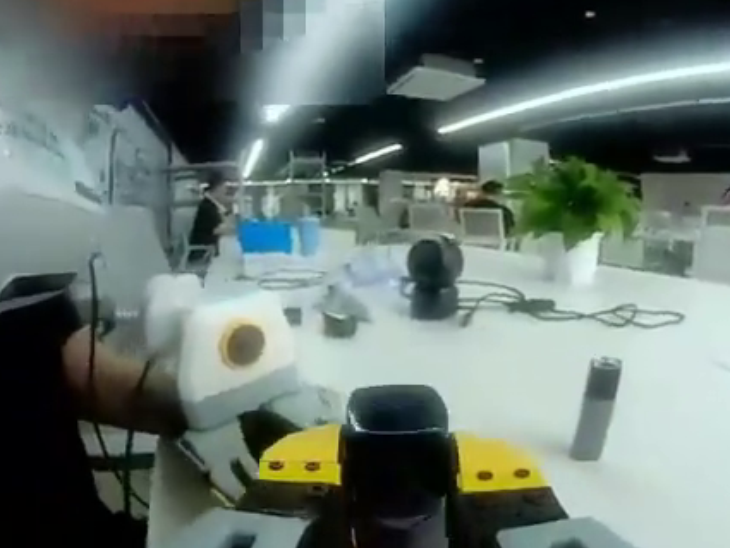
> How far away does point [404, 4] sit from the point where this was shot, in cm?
Point [404, 4] has a depth from the camera of 253.1 cm.
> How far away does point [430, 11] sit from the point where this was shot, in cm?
Point [430, 11] has a depth from the camera of 259.4 cm.
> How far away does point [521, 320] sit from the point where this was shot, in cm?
Point [521, 320] has a depth from the camera of 57.2 cm.
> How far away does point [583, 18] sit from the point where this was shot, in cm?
Point [583, 18] has a depth from the camera of 217.2 cm.
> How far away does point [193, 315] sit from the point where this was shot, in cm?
Point [193, 315] has a depth from the camera of 17.3 cm.
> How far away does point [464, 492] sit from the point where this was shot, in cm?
Point [464, 492] has a depth from the camera of 7.1 cm.
